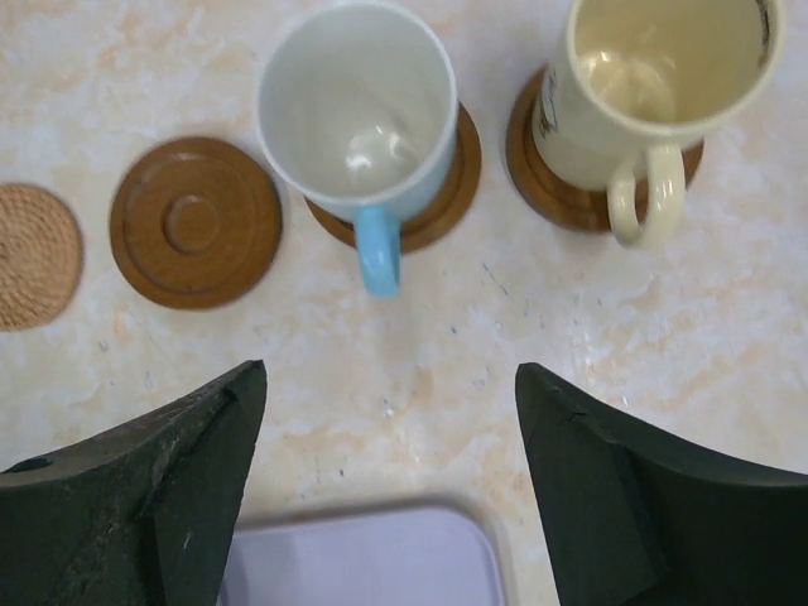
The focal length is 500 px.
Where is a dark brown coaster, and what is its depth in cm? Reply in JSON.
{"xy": [195, 220], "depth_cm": 30.7}
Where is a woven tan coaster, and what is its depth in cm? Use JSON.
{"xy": [41, 236], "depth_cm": 31.8}
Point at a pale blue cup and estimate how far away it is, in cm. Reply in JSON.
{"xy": [357, 104], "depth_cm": 26.1}
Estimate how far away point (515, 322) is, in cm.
29.3
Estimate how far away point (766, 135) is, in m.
0.283
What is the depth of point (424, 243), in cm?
29.1
